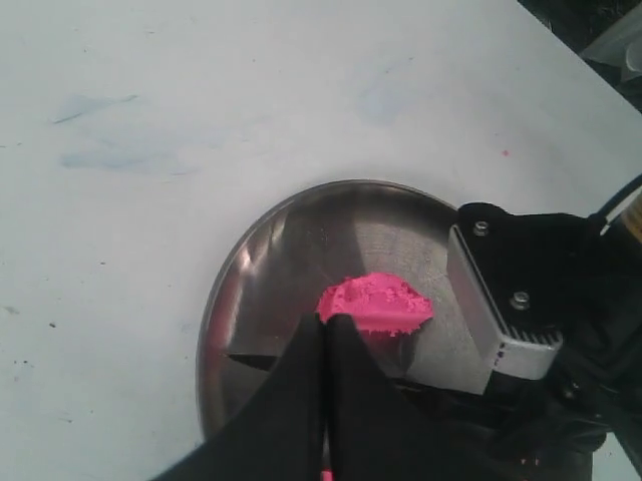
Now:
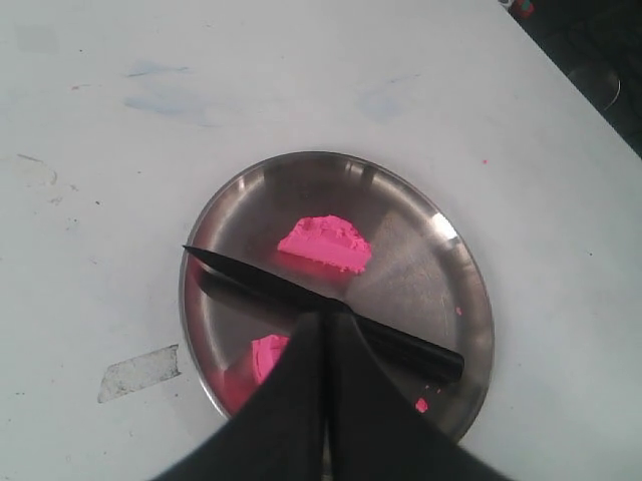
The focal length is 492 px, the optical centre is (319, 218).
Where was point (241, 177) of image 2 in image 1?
[245, 243]
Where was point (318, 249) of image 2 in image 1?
[367, 320]
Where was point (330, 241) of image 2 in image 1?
[382, 307]
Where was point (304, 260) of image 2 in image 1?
hidden
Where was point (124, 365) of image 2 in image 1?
out of view
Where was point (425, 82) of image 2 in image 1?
[421, 67]
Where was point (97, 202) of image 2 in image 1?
[53, 325]
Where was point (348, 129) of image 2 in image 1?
[353, 144]
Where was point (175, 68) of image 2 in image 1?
[118, 100]
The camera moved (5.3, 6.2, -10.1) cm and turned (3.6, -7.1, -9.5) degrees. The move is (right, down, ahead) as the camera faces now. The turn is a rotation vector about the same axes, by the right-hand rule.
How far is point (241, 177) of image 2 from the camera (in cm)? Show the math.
Same point in image 1: (245, 243)
Lens distortion: small
Corrected for the turn = (245, 243) rotated by (-3.6, 7.1, 9.5) degrees = (300, 266)
Disparity in y = 266 − 177 = 89 px
Pixels from centre = 266 − 218 = 48 px
Depth = (focal length × move down − pixels from centre × move ahead) / disparity = (492 × 6.2 − 48 × (-10.1)) / 89 = (3050.4 − (-484.8)) / 89 = 3535.2 / 89 = 39.7 cm
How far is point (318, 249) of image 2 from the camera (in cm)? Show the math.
Same point in image 1: (367, 320)
Lens distortion: small
Corrected for the turn = (367, 320) rotated by (-3.6, 7.1, 9.5) degrees = (410, 367)
Disparity in y = 367 − 249 = 118 px
Pixels from centre = 367 − 218 = 149 px
Depth = (focal length × move down − pixels from centre × move ahead) / disparity = (492 × 6.2 − 149 × (-10.1)) / 118 = (3050.4 − (-1504.9)) / 118 = 4555.3 / 118 = 38.6 cm
